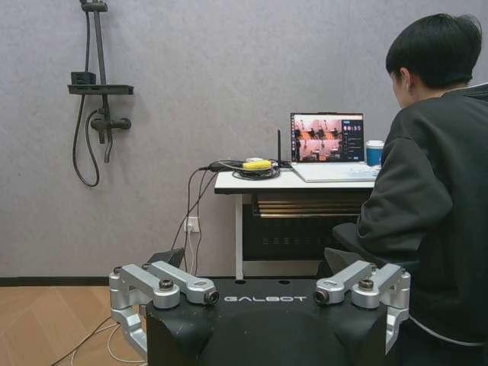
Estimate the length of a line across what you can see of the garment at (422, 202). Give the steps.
Physical span ≈ 53.3 cm
Endpoints: (422, 101), (422, 323)
Span in pixels = 323 - 101 = 222 px
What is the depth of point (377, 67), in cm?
144.8
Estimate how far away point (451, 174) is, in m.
0.603
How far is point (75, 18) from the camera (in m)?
1.388
